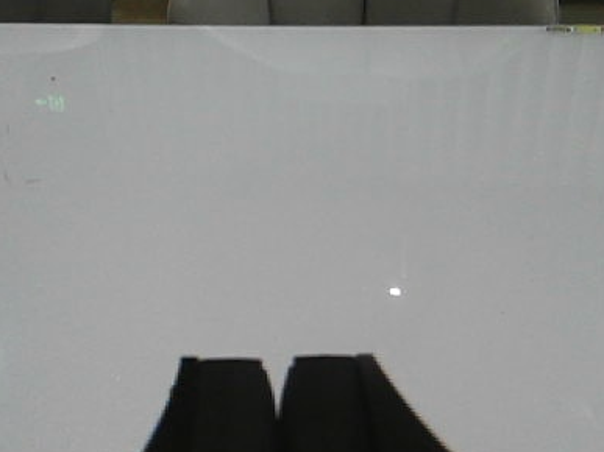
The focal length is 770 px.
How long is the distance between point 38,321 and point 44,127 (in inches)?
10.79

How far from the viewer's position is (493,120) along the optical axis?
0.649m

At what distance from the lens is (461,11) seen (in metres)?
0.964

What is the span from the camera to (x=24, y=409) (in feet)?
1.181

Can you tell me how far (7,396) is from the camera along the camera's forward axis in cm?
36.7

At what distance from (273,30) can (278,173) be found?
0.353m

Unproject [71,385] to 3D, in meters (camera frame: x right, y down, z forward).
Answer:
(-0.113, 0.078, 0.374)

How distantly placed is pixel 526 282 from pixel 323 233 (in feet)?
0.416

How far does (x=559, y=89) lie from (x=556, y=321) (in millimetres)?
351

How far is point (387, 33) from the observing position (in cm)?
85.8

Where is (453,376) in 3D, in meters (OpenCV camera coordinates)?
(0.073, 0.073, 0.380)

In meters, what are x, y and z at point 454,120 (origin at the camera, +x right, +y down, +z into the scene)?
(0.128, -0.088, 0.650)

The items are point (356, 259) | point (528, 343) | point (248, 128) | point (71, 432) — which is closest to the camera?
point (71, 432)

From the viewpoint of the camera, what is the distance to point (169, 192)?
1.776ft

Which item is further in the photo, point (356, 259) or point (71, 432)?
point (356, 259)

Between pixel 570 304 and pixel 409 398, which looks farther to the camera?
pixel 570 304

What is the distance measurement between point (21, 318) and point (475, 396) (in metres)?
0.243

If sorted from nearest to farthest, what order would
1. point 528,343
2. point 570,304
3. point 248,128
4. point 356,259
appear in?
point 528,343
point 570,304
point 356,259
point 248,128

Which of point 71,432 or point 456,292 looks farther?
point 456,292

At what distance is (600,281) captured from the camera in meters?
0.449

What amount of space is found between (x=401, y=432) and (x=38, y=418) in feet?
0.996

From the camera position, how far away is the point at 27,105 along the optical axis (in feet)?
2.243

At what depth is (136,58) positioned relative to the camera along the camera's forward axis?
0.792 m
